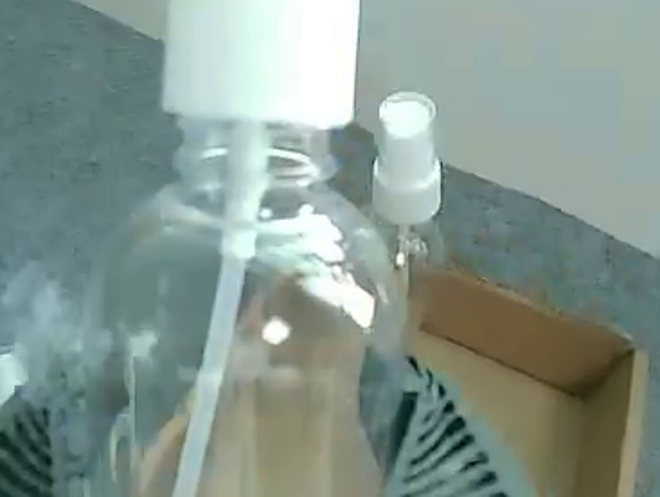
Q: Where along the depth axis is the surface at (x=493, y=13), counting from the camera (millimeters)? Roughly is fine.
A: The distance from the camera to the surface at (x=493, y=13) comes out to 407 millimeters.
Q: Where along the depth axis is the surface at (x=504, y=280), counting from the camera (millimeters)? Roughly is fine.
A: The distance from the camera to the surface at (x=504, y=280) comes out to 414 millimeters.
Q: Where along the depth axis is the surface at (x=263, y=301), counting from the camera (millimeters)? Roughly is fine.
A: The distance from the camera to the surface at (x=263, y=301) comes out to 94 millimeters.
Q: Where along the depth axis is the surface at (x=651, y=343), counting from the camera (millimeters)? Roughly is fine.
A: The distance from the camera to the surface at (x=651, y=343) comes out to 404 millimeters.
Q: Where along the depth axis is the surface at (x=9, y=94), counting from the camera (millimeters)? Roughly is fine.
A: The distance from the camera to the surface at (x=9, y=94) comes out to 445 millimeters.
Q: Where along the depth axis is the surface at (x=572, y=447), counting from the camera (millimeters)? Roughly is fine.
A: The distance from the camera to the surface at (x=572, y=447) comes out to 353 millimeters.
